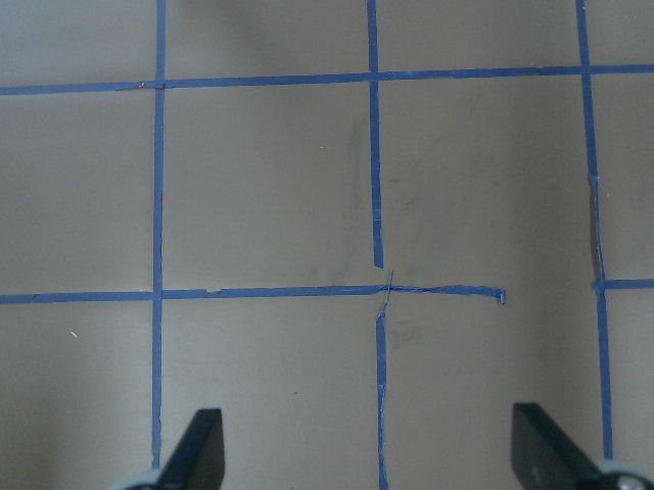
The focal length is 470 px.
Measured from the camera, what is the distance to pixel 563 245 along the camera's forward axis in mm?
515

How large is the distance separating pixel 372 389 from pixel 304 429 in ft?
0.278

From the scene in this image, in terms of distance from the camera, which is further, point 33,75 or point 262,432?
point 33,75

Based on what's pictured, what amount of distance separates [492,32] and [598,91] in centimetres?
13.5

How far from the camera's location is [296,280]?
0.520 meters

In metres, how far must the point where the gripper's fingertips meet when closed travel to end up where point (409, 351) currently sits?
0.363

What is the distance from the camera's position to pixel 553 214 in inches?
20.37

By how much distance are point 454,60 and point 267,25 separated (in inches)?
8.49

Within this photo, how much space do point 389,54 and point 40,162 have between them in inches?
16.31

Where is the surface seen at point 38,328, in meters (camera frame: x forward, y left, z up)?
(0.524, 0.321, -0.090)

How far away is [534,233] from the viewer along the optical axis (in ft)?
1.695

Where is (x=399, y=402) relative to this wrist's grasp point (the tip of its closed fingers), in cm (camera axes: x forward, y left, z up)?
(34.8, -6.3, -10.9)

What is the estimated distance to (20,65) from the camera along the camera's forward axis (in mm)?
545

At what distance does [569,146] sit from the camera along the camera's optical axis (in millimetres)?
522

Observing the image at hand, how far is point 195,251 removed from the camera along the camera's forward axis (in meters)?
0.525

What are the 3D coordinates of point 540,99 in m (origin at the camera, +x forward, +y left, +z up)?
(0.526, -0.235, 0.164)

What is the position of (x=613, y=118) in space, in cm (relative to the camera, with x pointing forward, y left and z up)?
(52.3, -31.5, 14.2)

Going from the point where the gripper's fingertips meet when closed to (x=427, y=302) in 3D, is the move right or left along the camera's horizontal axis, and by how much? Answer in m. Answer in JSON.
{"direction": "right", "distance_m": 0.095}

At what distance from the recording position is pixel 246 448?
0.509 meters

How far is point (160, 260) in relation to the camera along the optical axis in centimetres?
52.6

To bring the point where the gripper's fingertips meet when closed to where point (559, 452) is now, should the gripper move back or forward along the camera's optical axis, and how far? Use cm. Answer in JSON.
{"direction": "back", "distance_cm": 4.5}

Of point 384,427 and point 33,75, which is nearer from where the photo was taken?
point 384,427

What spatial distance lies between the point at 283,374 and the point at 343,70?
0.343 metres

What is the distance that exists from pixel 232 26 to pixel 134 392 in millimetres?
425
